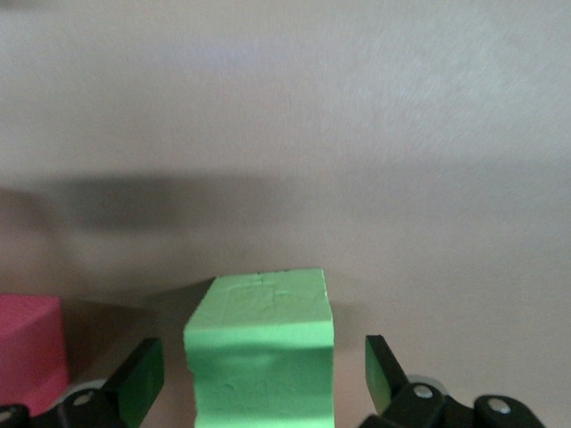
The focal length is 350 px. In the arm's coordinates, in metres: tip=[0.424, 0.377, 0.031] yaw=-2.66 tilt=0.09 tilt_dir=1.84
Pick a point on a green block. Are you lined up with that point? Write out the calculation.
Green block: pixel (260, 349)
Spot straight below the gripper: (264, 341)
Offset right in the picture ≈ 0.002 m
Offset up in the picture ≈ 0.017 m, after correcting for the viewing angle (in raw pixels, the point is below the landing spot)
Picture right, in the arm's axes = (cos(yaw), sin(yaw)) = (cos(-2.66), sin(-2.66)) = (-0.886, -0.463)
Picture up, in the arm's axes = (-sin(yaw), cos(yaw)) = (0.463, -0.886)
Move = offset right · picture right + offset up · picture up = 0.002 · (-0.886, -0.463) + 0.017 · (0.463, -0.886) = (0.006, -0.016) m
New position = tip + move = (0.424, 0.377) + (0.006, -0.016) = (0.430, 0.361) m
Length of the move = √(0.006² + (-0.016)²) = 0.017 m
Lined up (within 0.02 m)? 0.017 < 0.02, so yes
